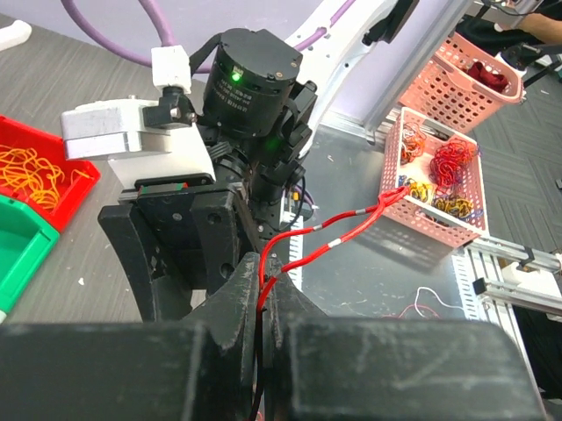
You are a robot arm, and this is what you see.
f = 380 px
Query: 40 centimetres — is the surface at (114, 236) closer than that to the camera?
[A] No
[B] Yes
Result: B
Query: 30 centimetres — is the surface at (157, 257) closer than that to the camera?
[A] Yes
[B] No
Result: A
Query: 100 centimetres — is the surface at (281, 174) closer than that to the camera?
[A] Yes
[B] No
Result: A
Query: 200 centimetres — is the surface at (554, 370) closer than that to the camera?
[A] No
[B] Yes
Result: B
Query: 50 centimetres — is the surface at (19, 64) closer than that to the camera?
[A] No
[B] Yes
Result: A
Query: 38 centimetres — is the surface at (375, 125) closer than that to the camera?
[A] Yes
[B] No
Result: B
Query: Where along the depth axis is the surface at (520, 251), counting from the camera?
[A] 86.3 centimetres
[B] 58.1 centimetres
Result: A
